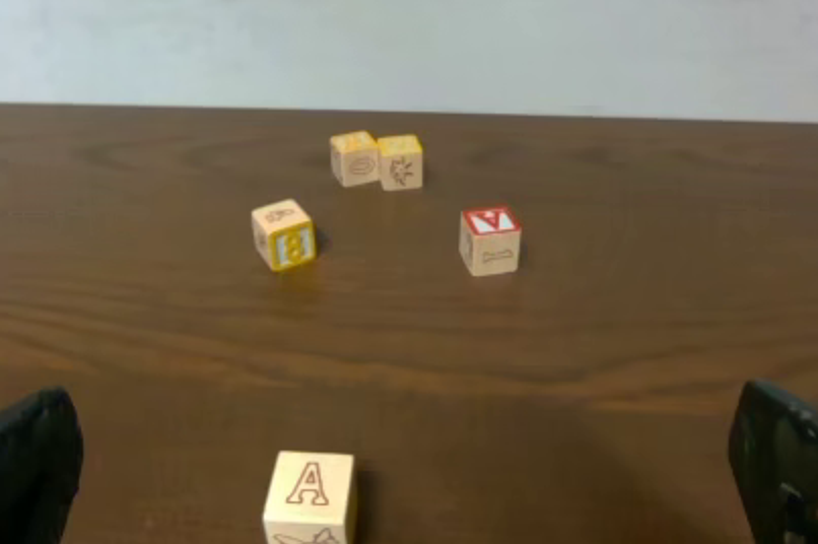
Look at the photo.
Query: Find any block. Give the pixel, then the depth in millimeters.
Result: (x=311, y=508), 235 mm
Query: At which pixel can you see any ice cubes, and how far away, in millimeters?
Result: Not in the image
